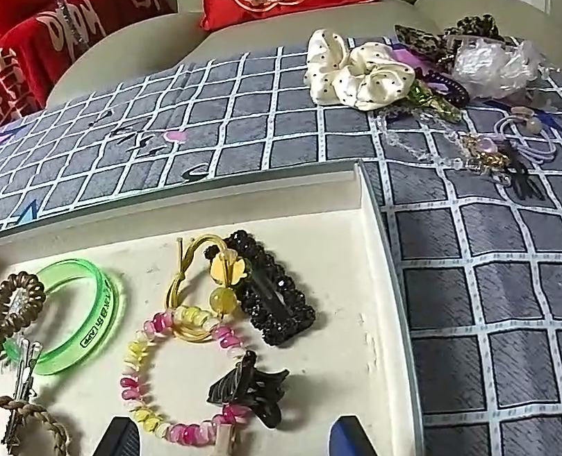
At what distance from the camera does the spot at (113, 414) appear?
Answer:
7.1 in
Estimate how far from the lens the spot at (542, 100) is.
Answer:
12.3 in
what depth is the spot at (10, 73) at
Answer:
31.6 in
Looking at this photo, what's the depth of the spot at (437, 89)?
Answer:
13.0 in
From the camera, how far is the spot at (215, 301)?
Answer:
7.9 in
